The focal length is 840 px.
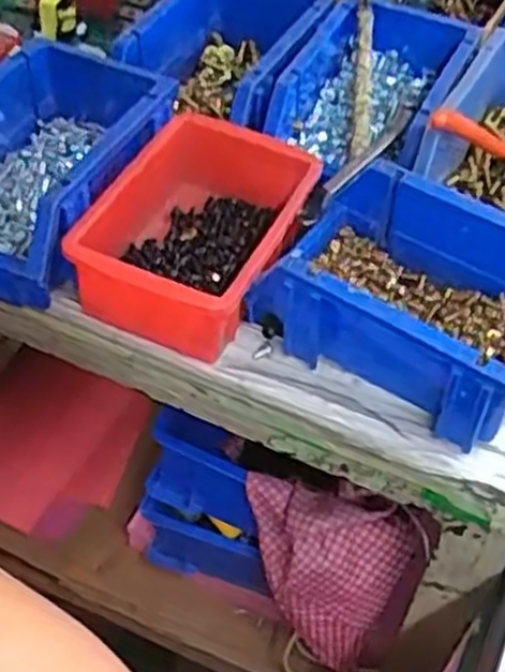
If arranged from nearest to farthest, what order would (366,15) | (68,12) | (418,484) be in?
1. (418,484)
2. (366,15)
3. (68,12)

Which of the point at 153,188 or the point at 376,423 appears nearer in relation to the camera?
the point at 376,423

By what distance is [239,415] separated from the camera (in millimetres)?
472

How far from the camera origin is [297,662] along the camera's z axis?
71.6cm

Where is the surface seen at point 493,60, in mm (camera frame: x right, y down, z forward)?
(167, -189, 592)

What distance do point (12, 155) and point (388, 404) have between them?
277 mm

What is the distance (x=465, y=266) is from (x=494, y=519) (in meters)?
0.142

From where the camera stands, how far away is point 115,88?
0.550 m

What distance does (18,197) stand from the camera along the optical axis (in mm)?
523

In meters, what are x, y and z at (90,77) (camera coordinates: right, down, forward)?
(-0.101, -0.162, 0.551)

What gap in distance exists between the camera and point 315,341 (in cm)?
47.6

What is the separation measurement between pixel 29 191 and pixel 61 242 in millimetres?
94

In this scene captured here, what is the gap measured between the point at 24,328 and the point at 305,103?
0.823ft

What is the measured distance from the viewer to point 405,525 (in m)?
0.603

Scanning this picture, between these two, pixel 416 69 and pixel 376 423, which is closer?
pixel 376 423

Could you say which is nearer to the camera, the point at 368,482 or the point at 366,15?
the point at 368,482

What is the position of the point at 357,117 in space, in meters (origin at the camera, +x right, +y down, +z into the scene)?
(0.070, -0.144, 0.569)

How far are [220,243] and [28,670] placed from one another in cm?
28.8

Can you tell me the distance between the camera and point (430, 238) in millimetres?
479

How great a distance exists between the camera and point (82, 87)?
555 millimetres

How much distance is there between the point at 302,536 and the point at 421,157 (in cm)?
26.3

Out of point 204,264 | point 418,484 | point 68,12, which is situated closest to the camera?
point 418,484

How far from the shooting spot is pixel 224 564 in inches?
28.43
